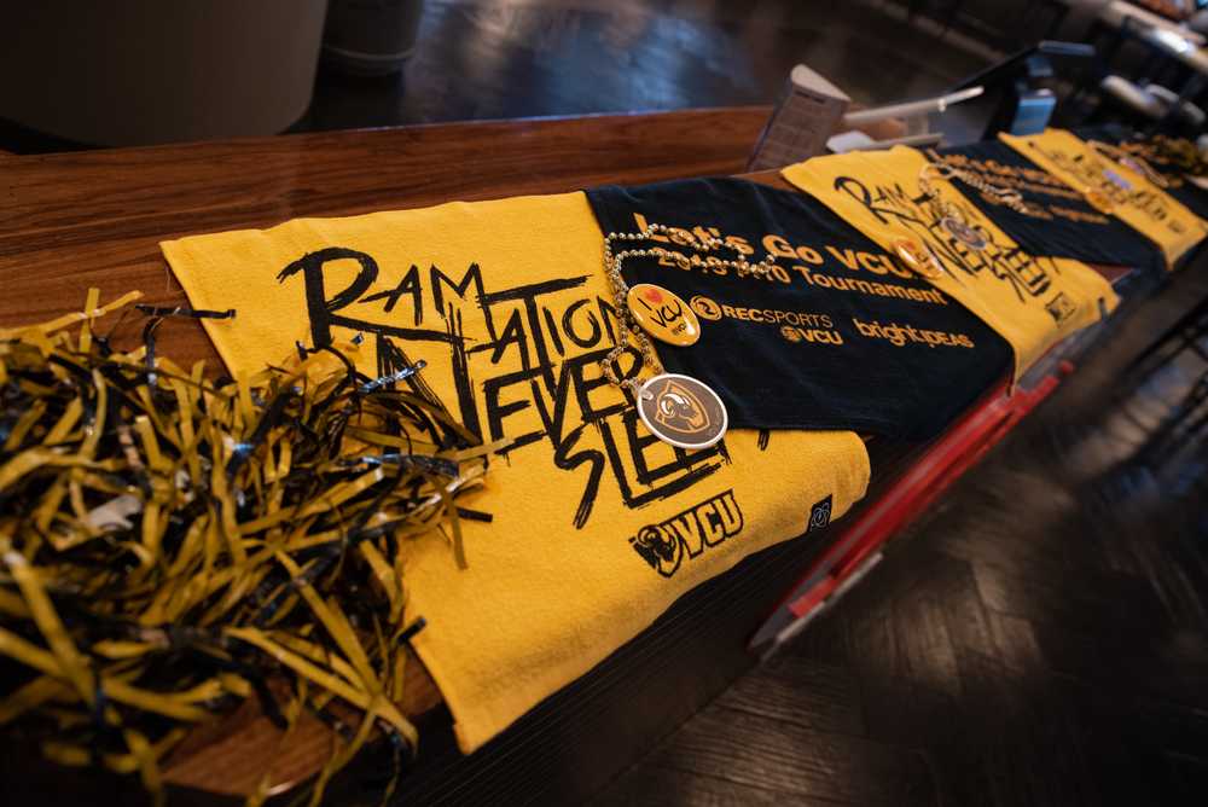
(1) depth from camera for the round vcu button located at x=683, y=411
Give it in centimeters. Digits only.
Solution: 56.4
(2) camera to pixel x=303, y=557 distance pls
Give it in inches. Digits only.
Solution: 15.5
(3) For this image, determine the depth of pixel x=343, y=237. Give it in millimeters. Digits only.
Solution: 560
